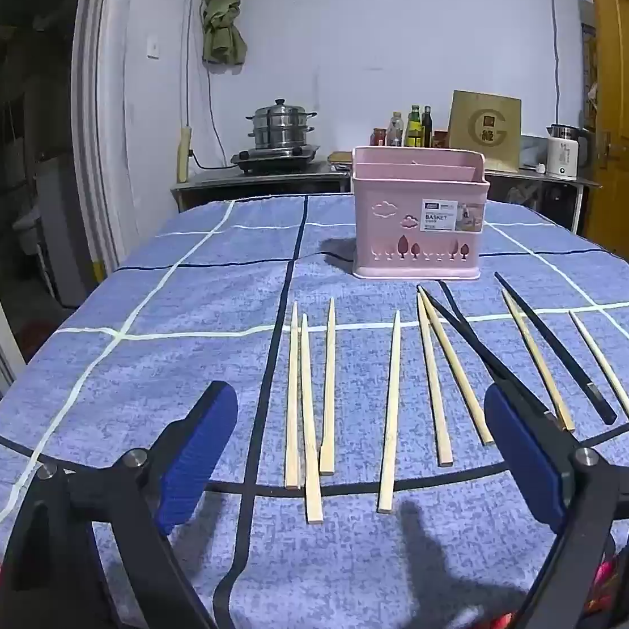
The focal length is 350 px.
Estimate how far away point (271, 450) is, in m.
0.178
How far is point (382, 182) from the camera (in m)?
0.339
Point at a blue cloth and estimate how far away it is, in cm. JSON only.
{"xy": [188, 315], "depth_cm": 30.4}
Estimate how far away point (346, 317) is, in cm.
30.9
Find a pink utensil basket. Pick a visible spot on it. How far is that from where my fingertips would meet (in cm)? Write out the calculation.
Where the fingertips would meet: at (361, 379), depth: about 13.1 cm
Pink utensil basket: at (421, 200), depth: about 34.8 cm
Ahead = object depth - fingertip depth = 34.8 - 13.1 = 21.7 cm
Right of the fingertips: about 6.1 cm
Down from the fingertips: about -12.6 cm
Distance = sqrt(ahead^2 + right^2 + down^2) = sqrt(21.7^2 + 6.1^2 + (-12.6)^2) = 25.8 cm
